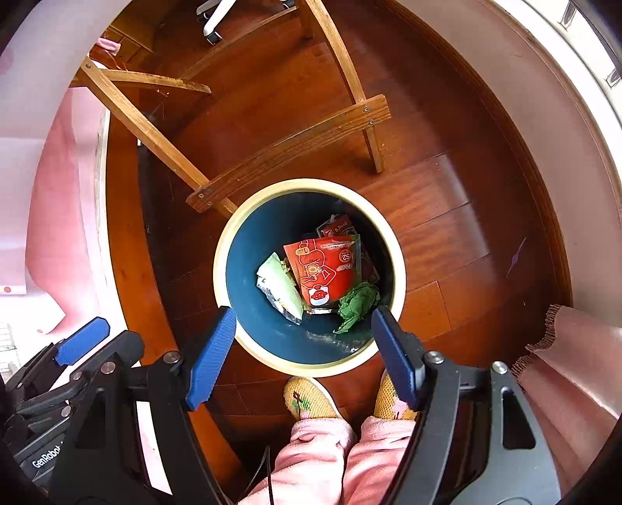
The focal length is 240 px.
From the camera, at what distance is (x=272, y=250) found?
16.18 inches

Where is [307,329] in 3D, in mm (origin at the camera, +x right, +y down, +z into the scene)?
(9, 156, 422)

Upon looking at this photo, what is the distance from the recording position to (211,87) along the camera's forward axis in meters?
0.688

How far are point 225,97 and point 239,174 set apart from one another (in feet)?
1.621

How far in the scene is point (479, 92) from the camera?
0.409 meters

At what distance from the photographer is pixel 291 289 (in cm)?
42.1

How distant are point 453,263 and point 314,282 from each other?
33.1 centimetres

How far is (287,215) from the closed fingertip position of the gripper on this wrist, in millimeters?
243

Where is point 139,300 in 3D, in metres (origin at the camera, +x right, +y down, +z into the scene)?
(-0.374, 0.127, 0.445)

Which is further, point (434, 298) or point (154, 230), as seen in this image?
point (154, 230)

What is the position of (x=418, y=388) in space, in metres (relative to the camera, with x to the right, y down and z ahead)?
(0.038, 0.048, 0.062)

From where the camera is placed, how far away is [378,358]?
1.700 feet

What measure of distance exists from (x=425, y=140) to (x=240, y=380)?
2.743 ft

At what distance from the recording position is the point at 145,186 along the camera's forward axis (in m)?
0.754

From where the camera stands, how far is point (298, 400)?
0.514m

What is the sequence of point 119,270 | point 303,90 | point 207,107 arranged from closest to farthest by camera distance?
point 119,270 < point 303,90 < point 207,107

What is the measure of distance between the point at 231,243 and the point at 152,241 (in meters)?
0.618

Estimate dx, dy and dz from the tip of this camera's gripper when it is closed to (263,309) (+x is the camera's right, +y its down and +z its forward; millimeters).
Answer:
(-66, 71, 256)

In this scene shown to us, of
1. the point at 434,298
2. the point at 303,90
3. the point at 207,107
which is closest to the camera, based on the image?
the point at 434,298

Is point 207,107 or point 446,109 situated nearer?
point 446,109

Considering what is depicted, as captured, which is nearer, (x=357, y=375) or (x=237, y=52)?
(x=357, y=375)

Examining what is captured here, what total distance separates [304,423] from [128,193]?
732 mm

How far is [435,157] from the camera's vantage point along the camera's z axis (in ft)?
1.571

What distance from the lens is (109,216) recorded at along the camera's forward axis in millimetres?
407

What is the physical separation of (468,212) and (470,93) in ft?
1.149

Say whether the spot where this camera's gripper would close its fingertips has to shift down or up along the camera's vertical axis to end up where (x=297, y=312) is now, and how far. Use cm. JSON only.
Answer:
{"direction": "down", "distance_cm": 8.3}

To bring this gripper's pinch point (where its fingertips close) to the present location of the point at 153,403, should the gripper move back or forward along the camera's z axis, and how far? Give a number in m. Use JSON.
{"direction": "back", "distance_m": 0.080}
